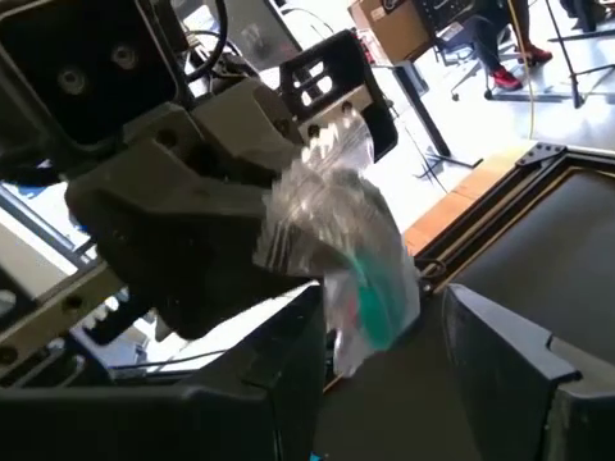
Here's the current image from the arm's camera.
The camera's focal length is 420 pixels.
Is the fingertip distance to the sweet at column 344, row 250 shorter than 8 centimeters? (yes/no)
Yes.
